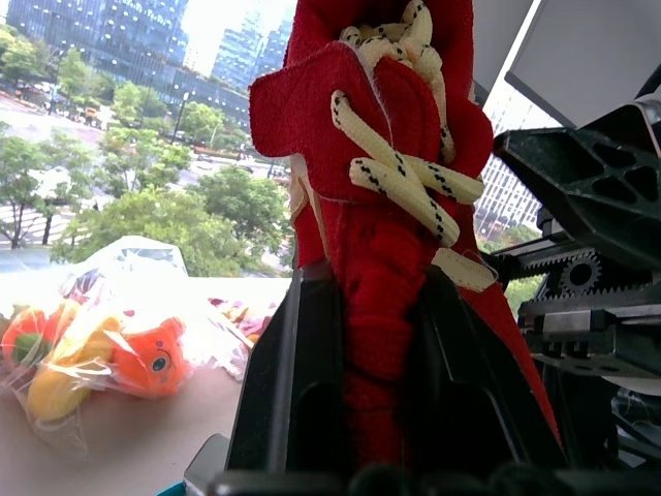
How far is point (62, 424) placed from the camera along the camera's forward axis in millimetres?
329

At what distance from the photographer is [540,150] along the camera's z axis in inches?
3.59

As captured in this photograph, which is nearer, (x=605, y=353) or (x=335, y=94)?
(x=335, y=94)

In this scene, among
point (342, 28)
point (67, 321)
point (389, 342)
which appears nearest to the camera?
point (389, 342)

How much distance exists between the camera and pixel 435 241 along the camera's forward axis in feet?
0.27

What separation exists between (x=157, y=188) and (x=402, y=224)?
0.74 m

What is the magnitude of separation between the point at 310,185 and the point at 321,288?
2.4 cm

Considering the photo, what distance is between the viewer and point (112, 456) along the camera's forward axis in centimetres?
32.5

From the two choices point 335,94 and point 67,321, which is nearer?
point 335,94

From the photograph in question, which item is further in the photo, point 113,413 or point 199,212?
point 199,212

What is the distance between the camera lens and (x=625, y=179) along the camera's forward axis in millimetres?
92

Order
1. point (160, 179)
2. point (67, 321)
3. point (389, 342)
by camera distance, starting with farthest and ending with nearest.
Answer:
1. point (160, 179)
2. point (67, 321)
3. point (389, 342)

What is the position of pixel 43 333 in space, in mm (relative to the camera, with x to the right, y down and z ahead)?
(-242, 71, 341)

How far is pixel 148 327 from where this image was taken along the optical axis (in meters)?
0.39

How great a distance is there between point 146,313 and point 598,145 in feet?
1.37

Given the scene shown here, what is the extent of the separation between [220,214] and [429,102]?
30.90 inches

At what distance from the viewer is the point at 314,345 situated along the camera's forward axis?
2.42 inches

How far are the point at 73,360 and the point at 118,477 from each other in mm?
100

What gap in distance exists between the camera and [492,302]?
9.6 centimetres

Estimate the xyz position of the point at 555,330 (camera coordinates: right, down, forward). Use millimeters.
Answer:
(70, 25, 125)

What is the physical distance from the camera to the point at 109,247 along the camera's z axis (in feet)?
1.59

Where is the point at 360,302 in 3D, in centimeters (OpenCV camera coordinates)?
(0.5, 0.9, 7.1)
